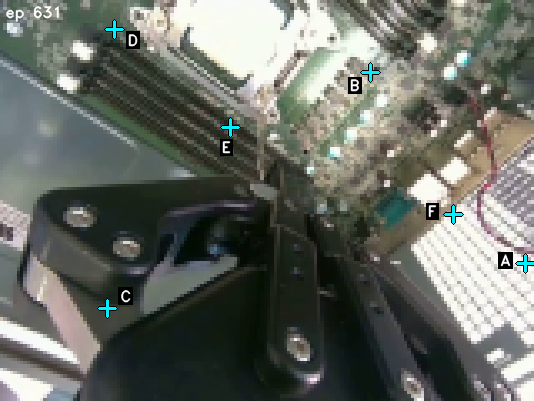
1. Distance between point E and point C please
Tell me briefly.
Straight line: 163mm.
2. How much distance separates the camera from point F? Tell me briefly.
Its depth is about 204mm.
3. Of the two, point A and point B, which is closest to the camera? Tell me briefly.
Point A is closer.
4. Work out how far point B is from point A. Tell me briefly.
approx 129mm
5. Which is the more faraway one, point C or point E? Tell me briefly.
Point E is the farther one.
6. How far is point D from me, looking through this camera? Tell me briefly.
Roughly 185mm.
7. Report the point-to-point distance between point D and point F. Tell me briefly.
About 226mm.
